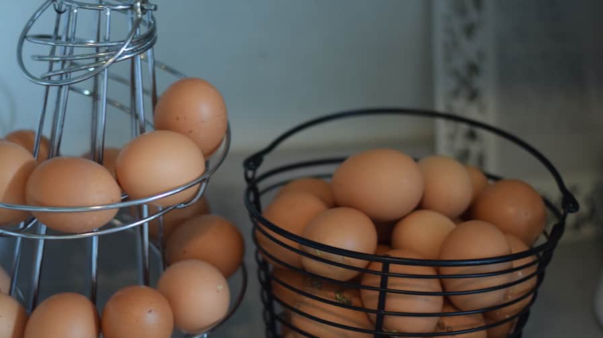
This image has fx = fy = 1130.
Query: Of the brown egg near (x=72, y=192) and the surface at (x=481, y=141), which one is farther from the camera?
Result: The surface at (x=481, y=141) is the more distant one.
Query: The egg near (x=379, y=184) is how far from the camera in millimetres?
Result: I'd say 710 mm.
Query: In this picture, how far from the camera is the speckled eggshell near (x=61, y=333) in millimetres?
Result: Roughly 678 mm.
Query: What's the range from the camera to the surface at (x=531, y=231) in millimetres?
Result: 751 mm.
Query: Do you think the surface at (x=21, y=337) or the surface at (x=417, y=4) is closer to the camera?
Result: It looks like the surface at (x=21, y=337) is nearer.
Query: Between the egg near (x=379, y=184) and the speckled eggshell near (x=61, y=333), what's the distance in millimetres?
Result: Roughly 216 mm in a straight line.
